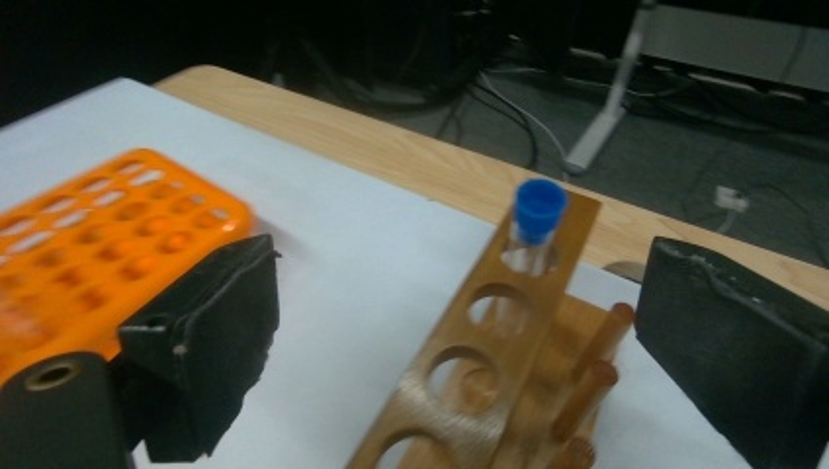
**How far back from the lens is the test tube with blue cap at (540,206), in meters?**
The camera is 0.133 metres from the test tube with blue cap at (540,206).

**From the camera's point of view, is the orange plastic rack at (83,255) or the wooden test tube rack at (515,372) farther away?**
the orange plastic rack

